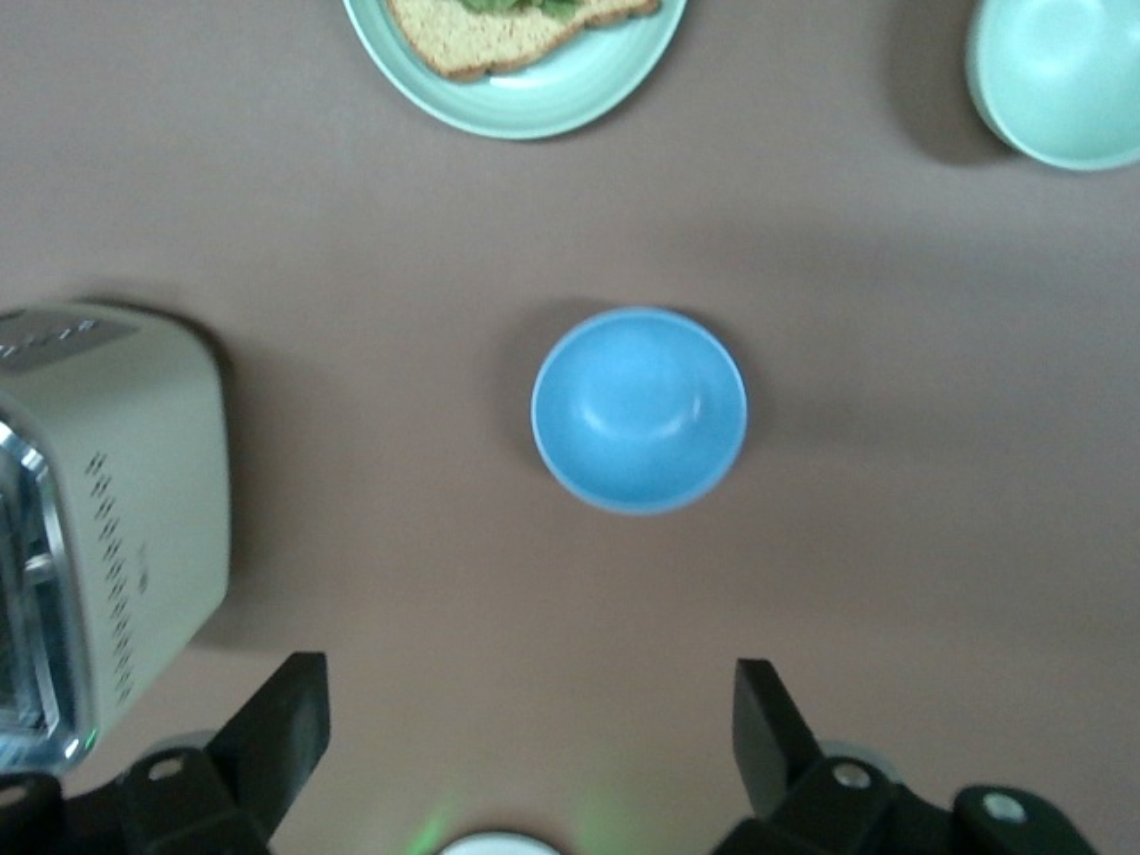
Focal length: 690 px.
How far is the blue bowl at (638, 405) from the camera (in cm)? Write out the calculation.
True span ≈ 13.9 cm
Edge pixels: (531, 411), (745, 411)
Span in pixels = 745 − 531 = 214 px
Depth = focal length × true span / span in pixels = 690 × 13.9 / 214 = 44.8 cm
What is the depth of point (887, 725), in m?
0.579
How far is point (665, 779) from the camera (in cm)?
61.5
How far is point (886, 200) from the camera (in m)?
0.431
